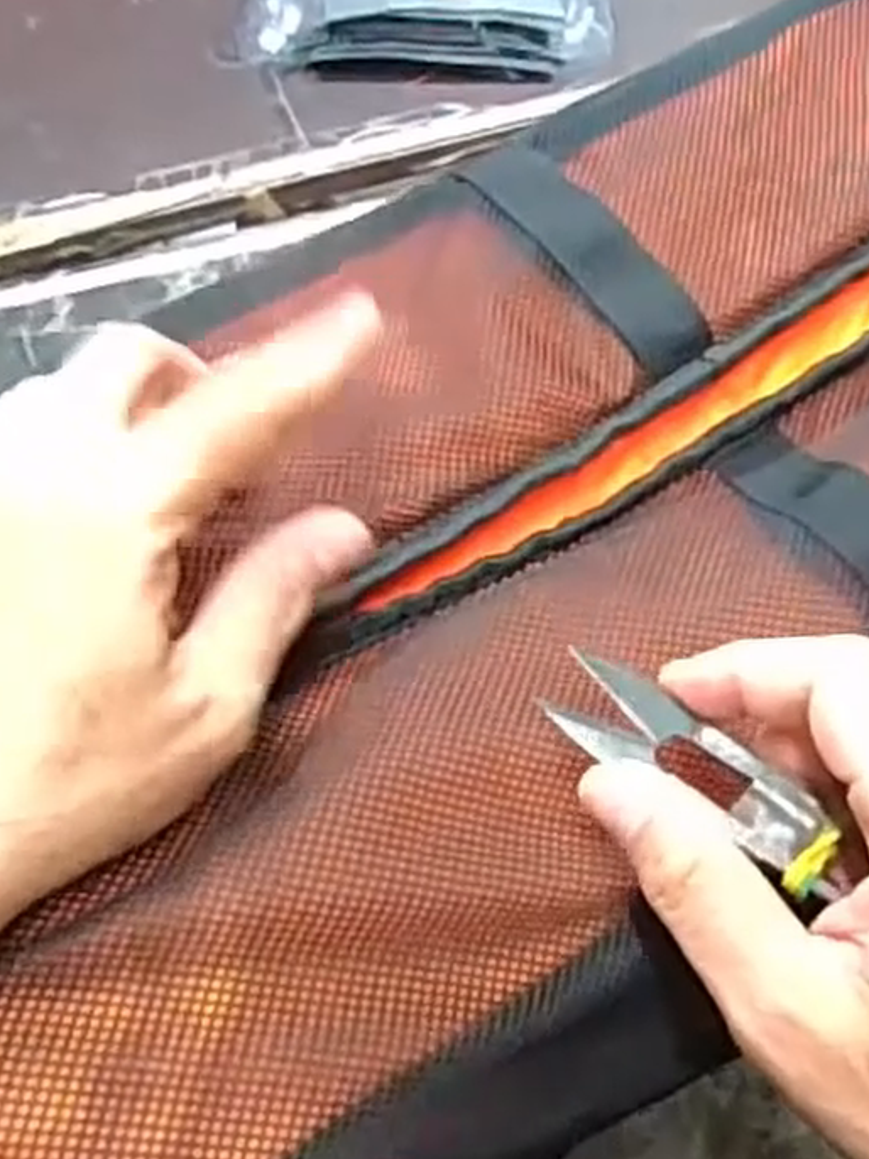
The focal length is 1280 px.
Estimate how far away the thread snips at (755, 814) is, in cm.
30.3
